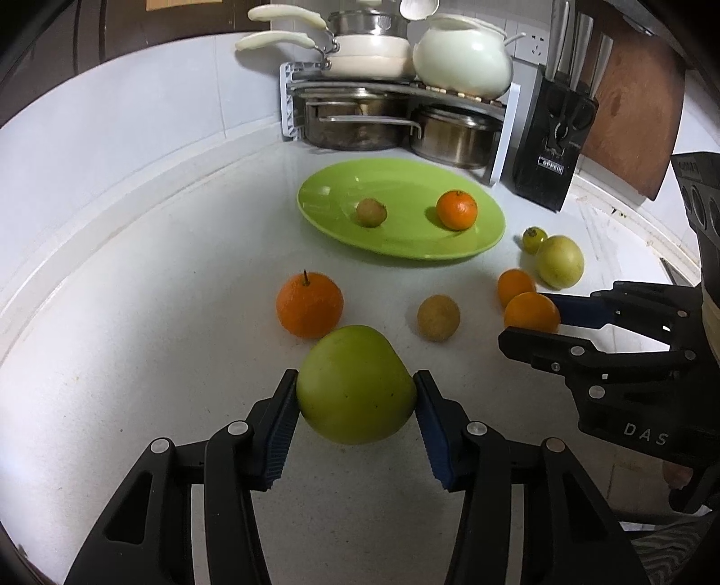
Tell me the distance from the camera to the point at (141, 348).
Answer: 0.158 metres
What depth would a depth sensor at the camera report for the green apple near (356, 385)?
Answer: 0.089 metres
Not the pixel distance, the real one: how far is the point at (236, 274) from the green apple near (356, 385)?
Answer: 0.165 metres
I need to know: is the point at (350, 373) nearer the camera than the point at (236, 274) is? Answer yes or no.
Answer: yes
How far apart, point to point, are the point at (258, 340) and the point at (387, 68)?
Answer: 0.441 metres
